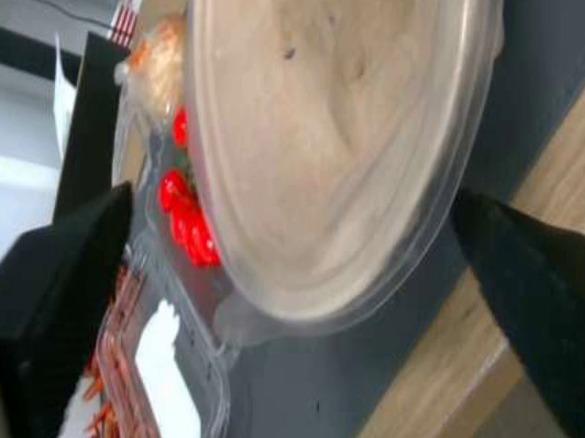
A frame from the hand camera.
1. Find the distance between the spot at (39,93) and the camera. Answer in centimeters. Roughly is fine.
85 centimeters
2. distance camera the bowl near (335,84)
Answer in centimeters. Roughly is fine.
20 centimeters
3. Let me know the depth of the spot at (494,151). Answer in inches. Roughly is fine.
6 inches
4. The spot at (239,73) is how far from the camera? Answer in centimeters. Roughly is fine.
22 centimeters
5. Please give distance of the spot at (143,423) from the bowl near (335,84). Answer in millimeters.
251 millimeters
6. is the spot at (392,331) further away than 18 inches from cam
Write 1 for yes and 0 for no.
0
